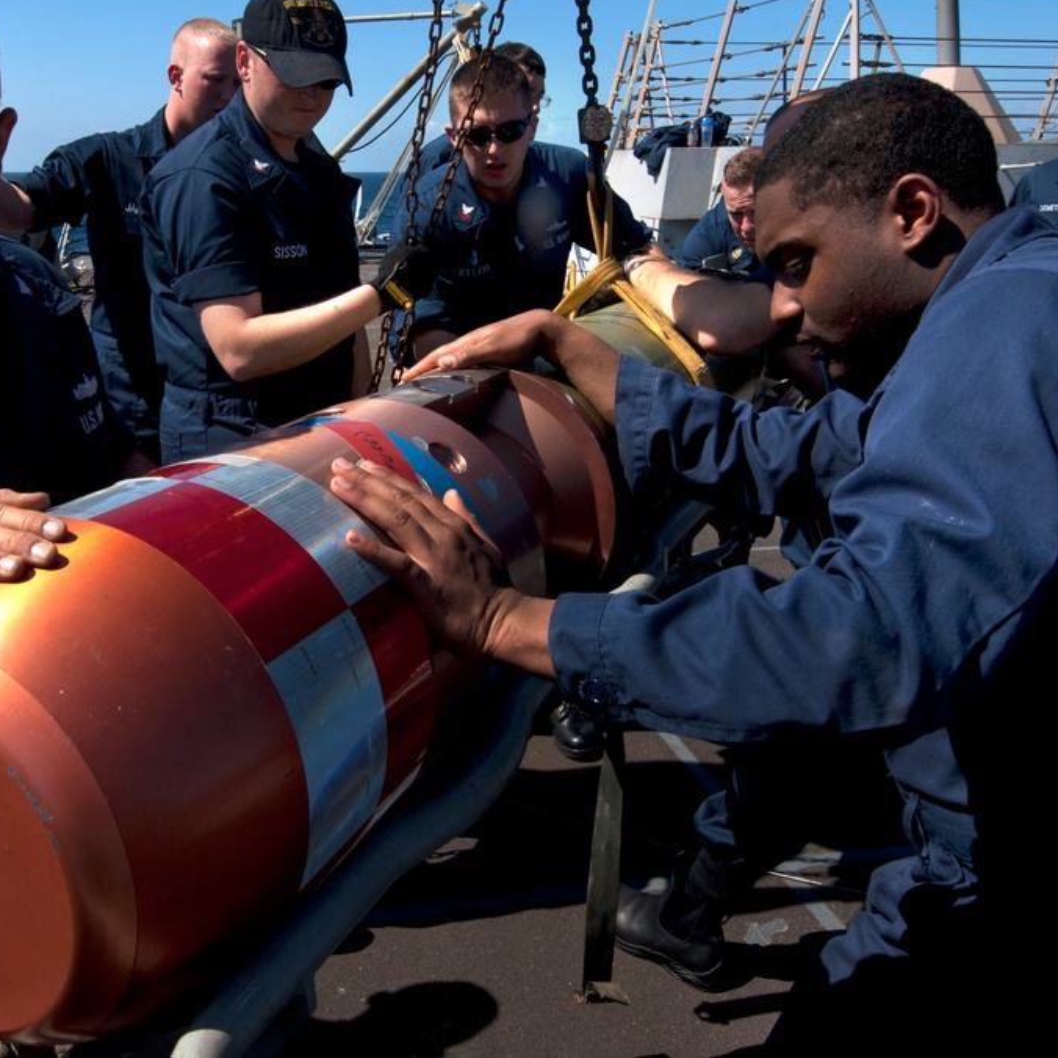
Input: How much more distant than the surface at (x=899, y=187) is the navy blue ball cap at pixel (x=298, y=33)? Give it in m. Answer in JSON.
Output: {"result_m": 0.66}
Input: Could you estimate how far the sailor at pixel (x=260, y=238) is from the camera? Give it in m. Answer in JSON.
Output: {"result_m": 1.97}
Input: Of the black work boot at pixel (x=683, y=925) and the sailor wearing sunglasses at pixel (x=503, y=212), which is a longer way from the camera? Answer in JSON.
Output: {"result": "sailor wearing sunglasses"}
